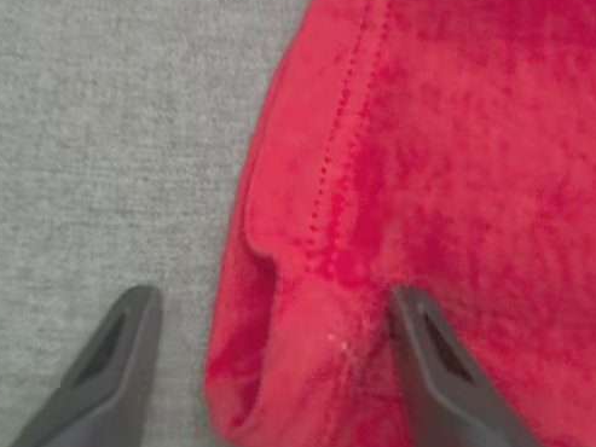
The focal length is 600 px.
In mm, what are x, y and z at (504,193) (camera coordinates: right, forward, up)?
(38, 111, 5)

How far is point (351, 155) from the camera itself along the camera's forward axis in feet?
0.371

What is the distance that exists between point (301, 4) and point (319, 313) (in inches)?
3.11

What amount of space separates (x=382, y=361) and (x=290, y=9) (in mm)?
84

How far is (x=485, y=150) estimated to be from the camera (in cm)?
11.4

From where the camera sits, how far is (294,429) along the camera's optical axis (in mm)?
86

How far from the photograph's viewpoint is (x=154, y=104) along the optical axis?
11.8 cm

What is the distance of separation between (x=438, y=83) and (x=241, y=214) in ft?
0.160

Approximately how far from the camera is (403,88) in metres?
0.120

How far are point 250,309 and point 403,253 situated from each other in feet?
0.097

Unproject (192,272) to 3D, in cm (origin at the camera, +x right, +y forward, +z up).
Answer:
(-1.8, 10.2, -0.8)

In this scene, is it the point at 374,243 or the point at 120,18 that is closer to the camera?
the point at 374,243

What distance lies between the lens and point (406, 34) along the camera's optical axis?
127 mm

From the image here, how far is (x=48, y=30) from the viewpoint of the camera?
124 millimetres

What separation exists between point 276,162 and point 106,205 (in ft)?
0.104

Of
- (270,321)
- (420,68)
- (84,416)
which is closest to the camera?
(84,416)

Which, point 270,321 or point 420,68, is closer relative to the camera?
point 270,321

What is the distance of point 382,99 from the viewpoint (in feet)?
0.391

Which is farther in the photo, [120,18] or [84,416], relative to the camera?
[120,18]

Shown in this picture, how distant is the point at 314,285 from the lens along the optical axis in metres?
0.099

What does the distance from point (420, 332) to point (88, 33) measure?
0.092 m

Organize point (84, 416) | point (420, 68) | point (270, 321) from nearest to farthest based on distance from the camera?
1. point (84, 416)
2. point (270, 321)
3. point (420, 68)

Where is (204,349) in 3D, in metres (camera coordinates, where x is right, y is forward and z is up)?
(-0.015, 0.097, -0.021)
